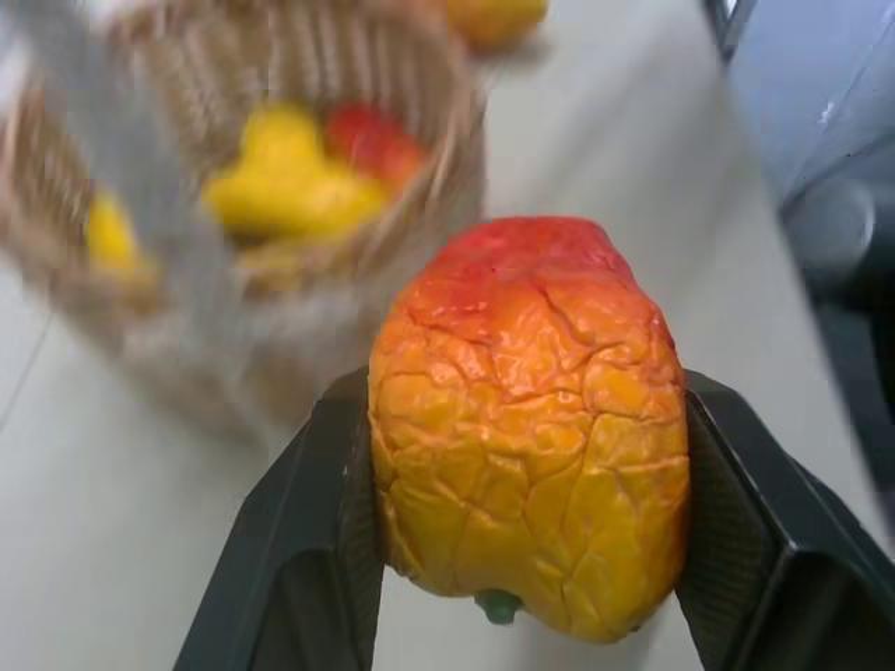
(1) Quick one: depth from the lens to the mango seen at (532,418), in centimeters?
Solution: 6.4 centimeters
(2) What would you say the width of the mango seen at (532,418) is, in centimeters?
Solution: 4.0 centimeters
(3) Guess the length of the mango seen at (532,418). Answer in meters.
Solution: 0.059 meters
